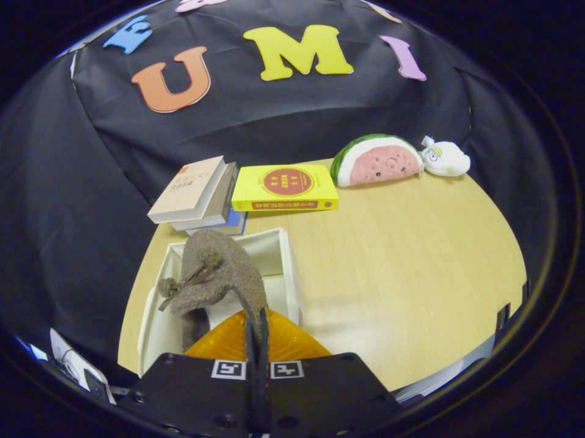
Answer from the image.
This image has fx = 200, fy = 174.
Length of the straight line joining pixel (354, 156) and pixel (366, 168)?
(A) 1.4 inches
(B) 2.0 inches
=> B
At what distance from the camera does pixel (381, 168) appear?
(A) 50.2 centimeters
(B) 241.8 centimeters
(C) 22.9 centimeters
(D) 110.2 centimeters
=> A
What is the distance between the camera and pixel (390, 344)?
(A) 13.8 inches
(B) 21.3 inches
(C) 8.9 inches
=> C
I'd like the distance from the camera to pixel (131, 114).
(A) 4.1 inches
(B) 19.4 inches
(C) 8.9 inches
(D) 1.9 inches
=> B
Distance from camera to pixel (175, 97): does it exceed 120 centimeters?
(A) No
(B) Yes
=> A
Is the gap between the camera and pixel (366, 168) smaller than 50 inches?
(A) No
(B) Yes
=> B
